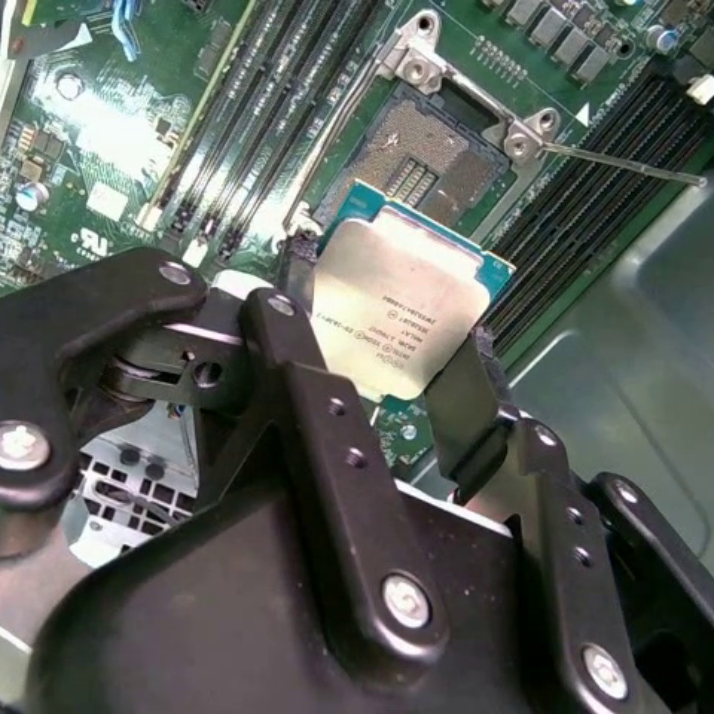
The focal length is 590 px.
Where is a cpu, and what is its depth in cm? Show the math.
Location: (415, 305)
Edges: (318, 261), (461, 343)
Span in pixels = sqrt((461 - 318)**2 + (343 - 261)**2) = 165 px
True span ~ 4.3 cm
Distance from the camera = focal length * true span / span in pixels = 590 * 4.3 / 165 = 15.4 cm
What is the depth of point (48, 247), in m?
0.24
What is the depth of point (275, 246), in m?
0.24
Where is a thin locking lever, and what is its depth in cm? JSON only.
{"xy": [621, 162], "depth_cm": 22.0}
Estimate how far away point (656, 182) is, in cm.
22.5
